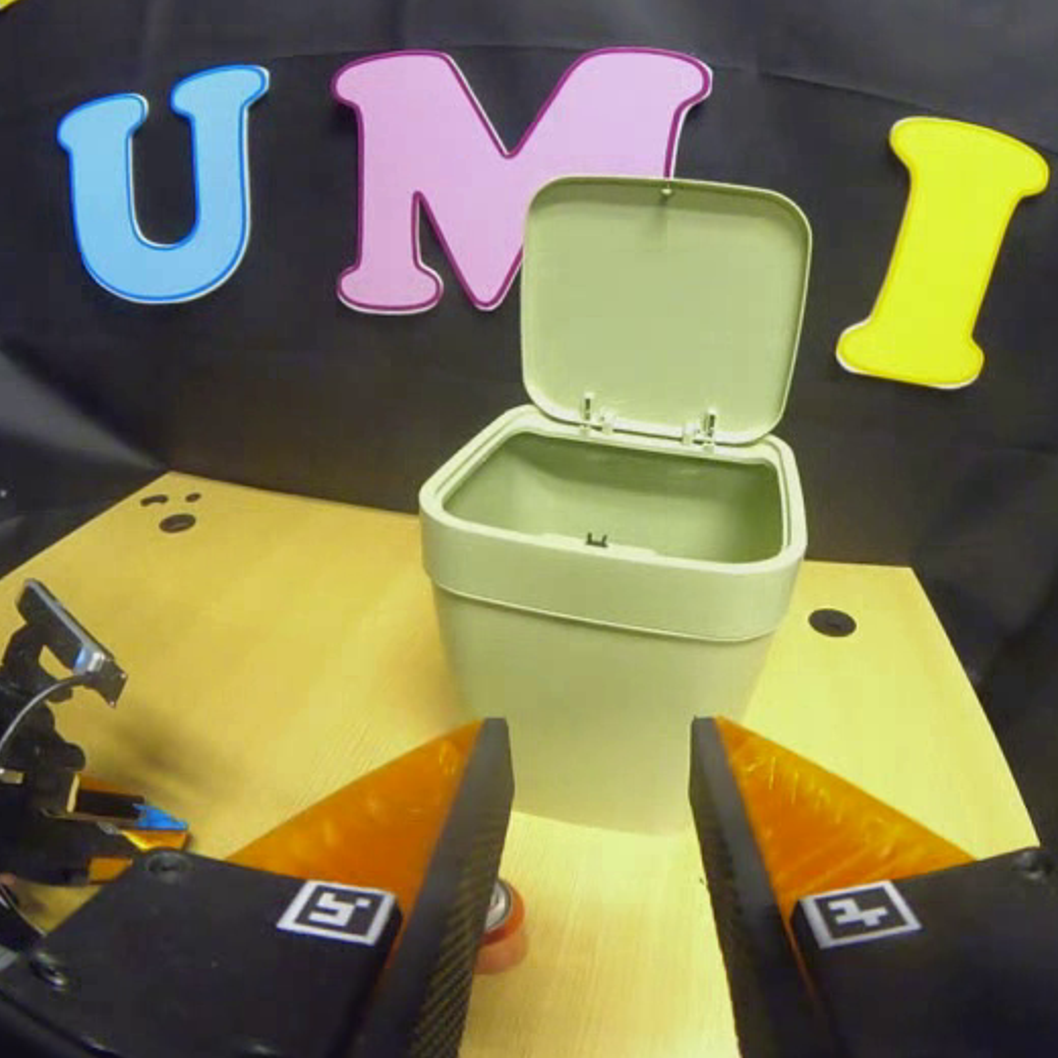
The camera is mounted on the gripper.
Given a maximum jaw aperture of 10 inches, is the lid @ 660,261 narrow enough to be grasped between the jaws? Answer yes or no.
Yes.

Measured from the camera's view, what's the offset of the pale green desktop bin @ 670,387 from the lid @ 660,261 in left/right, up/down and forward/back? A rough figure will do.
Right 0 inches, then down 4 inches, then forward 2 inches.

